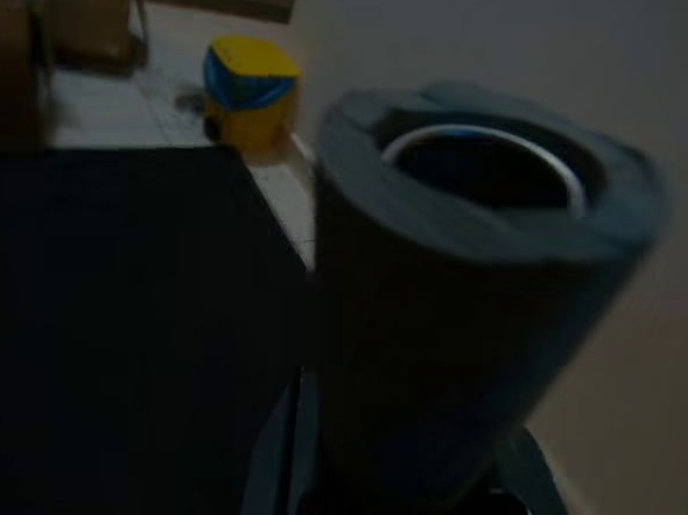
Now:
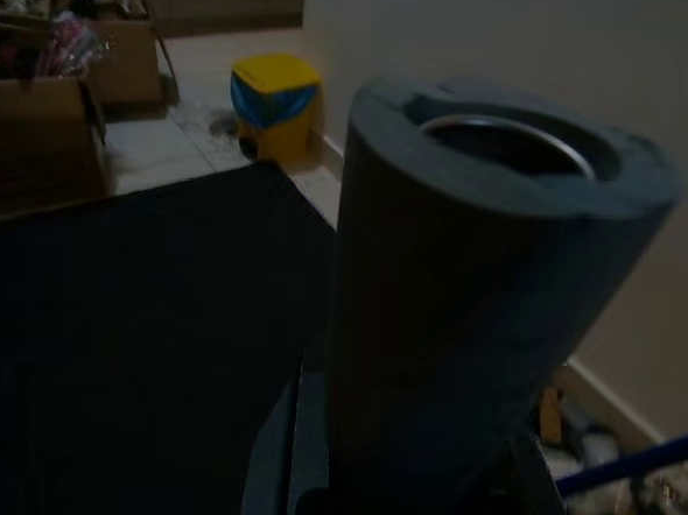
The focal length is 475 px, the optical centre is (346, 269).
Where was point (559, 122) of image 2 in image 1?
on the gripper
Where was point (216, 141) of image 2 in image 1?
[178, 115]
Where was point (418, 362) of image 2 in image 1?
on the gripper
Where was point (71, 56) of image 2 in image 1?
out of view
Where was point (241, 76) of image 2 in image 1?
[218, 53]
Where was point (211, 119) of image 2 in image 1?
[178, 91]
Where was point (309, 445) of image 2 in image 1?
on the gripper
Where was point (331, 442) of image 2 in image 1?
on the gripper
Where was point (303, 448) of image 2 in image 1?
on the gripper
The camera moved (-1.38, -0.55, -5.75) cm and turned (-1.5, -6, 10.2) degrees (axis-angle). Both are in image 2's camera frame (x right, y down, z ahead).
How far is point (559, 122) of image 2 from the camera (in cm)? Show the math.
In image 1: it moves with the camera, so can't triangulate
Estimated depth ≈ 6.0 cm
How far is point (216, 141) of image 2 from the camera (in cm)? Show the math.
In image 1: (178, 115)
Lens distortion: small
Corrected for the turn = (178, 115) rotated by (1.5, 6, -10.2) degrees = (206, 134)
Disparity in x = 206 − 216 = -10 px
Pixels from centre = 206 − 346 = -140 px
Depth = (focal length × move right − pixels from centre × move ahead) ÷ disparity = (475 × (-1.38) − (-140) × (-5.75)) ÷ (-10) = (-655.5 − 805) ÷ (-10) = -1460.5 ÷ (-10) = 146.1 cm
